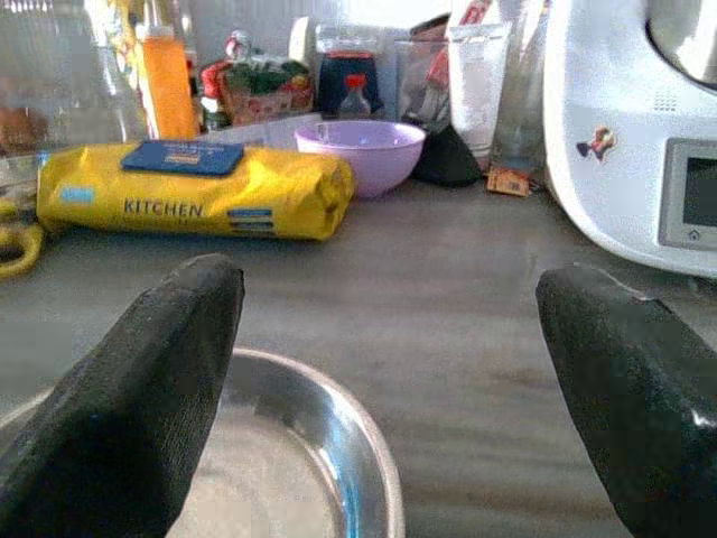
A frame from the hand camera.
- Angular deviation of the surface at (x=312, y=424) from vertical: 30°
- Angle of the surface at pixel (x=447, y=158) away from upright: 32°
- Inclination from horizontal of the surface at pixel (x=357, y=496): 54°
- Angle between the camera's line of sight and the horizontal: 29°
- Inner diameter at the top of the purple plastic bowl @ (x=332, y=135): 5.2 inches
